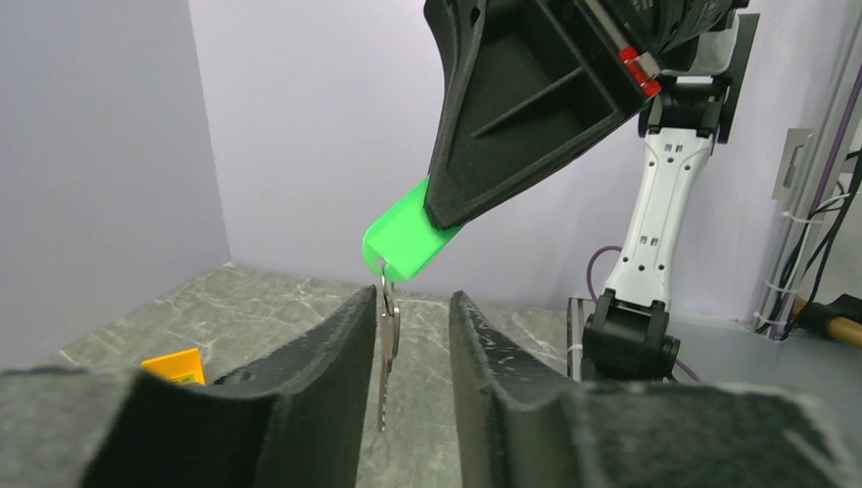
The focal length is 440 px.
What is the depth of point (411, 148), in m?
0.754
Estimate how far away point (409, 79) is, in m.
0.715
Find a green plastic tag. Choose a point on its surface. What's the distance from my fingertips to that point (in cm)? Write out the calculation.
Where the fingertips would meet: at (411, 298), depth ~ 14.9 cm
Green plastic tag: at (403, 241), depth ~ 14.5 cm
Forward = object depth - fingertip depth = 14.5 - 14.9 = -0.4 cm
Right of the fingertips ~ -0.3 cm
Down from the fingertips ~ -1.9 cm
Total distance = sqrt(forward**2 + right**2 + down**2) = sqrt((-0.4)**2 + (-0.3)**2 + (-1.9)**2) = 2.0 cm
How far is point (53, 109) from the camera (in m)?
0.581
